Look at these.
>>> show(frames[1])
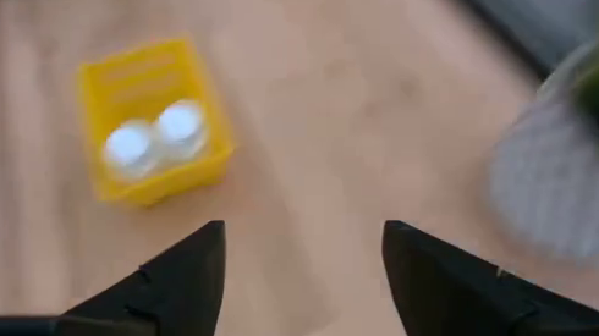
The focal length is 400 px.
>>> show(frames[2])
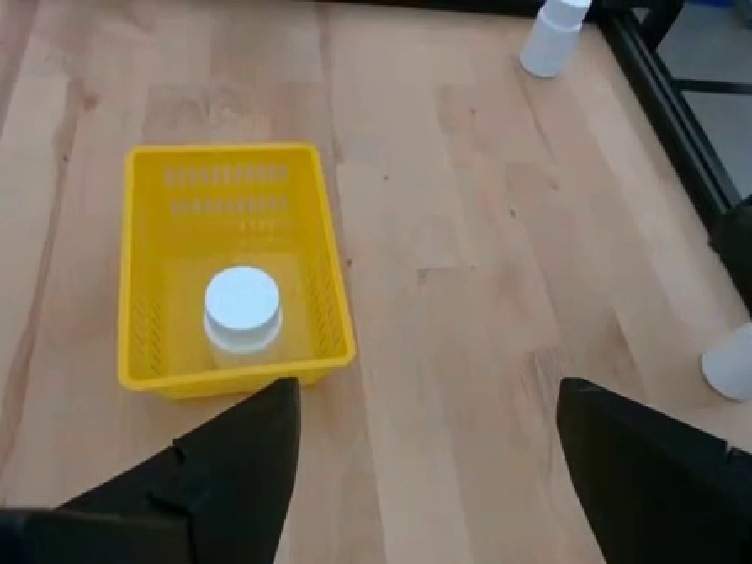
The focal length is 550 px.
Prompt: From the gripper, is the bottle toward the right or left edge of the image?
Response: right

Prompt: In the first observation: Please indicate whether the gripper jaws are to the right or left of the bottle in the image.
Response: right

